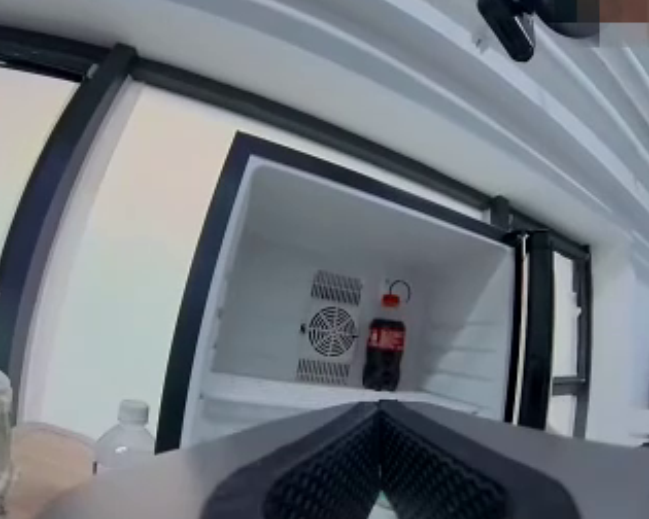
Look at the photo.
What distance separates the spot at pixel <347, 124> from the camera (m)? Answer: approximately 1.075 meters
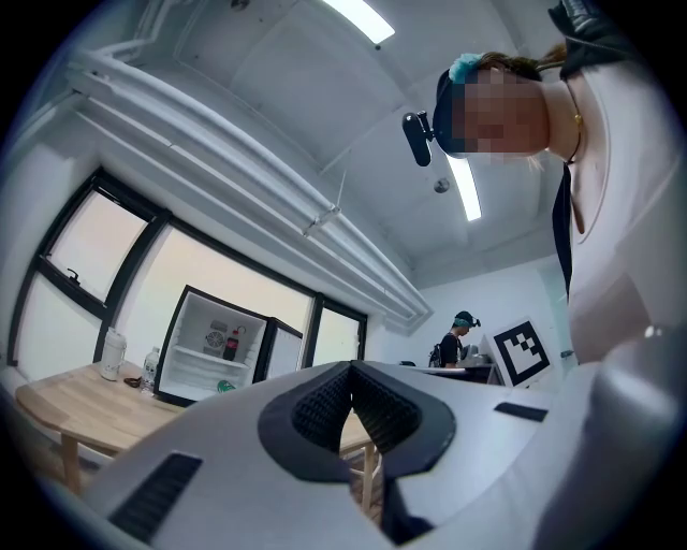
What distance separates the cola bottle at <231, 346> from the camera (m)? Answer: approximately 0.680 meters
